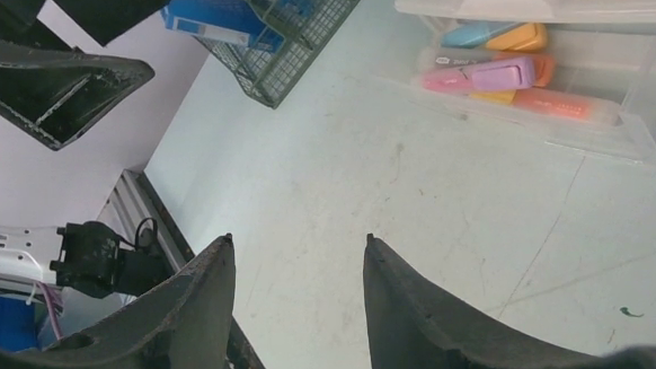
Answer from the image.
Q1. how far till the fingertips are even with the pink marker at (507, 75)
Use inches. Digits only.
A1. 8.4

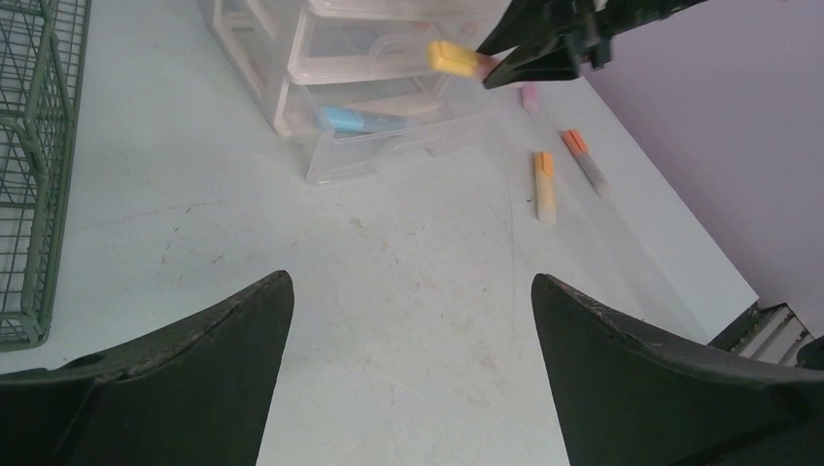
Q2. how far till the fingertips are even with the blue marker at (350, 120)
Use inches. Digits only.
A2. 10.6

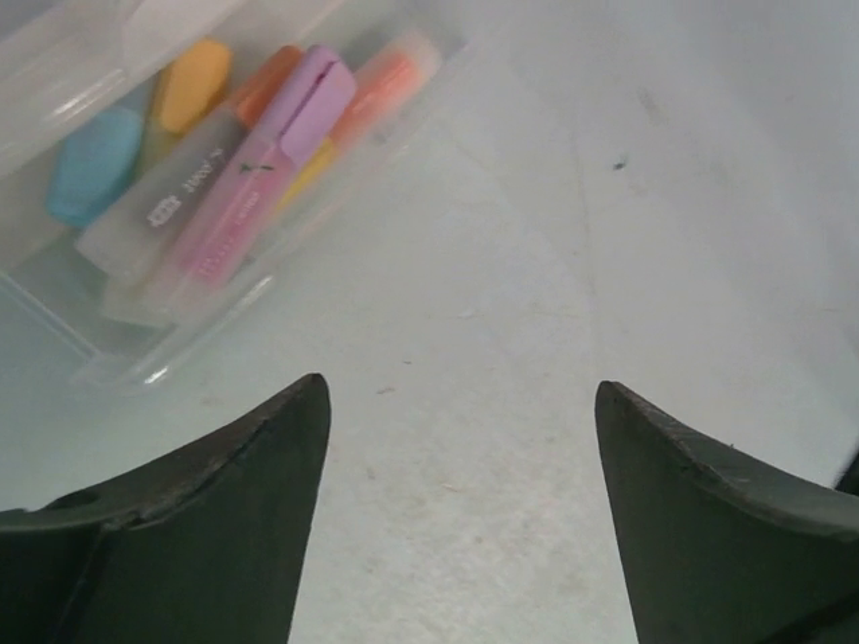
Q3. how far till the fingertips are even with the orange cap at (254, 94)
Use inches. Digits only.
A3. 4.9

